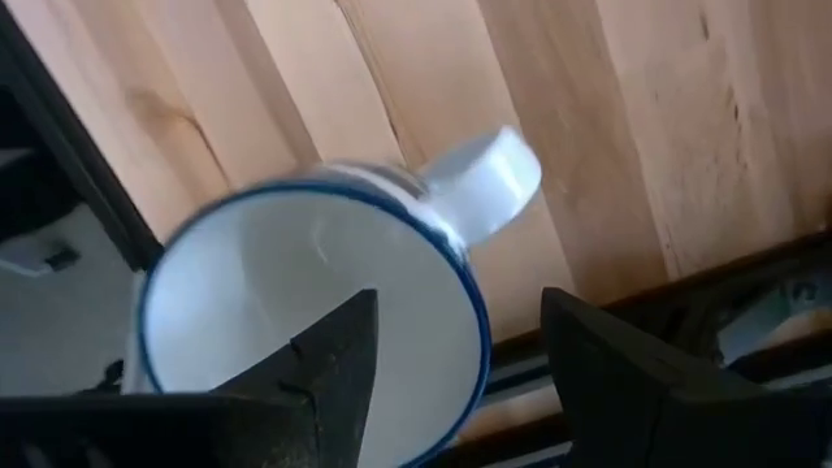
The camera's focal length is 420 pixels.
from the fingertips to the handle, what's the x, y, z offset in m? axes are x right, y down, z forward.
(0.004, -0.032, -0.010)
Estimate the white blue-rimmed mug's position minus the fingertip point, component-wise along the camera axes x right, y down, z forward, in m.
(-0.063, -0.008, 0.008)
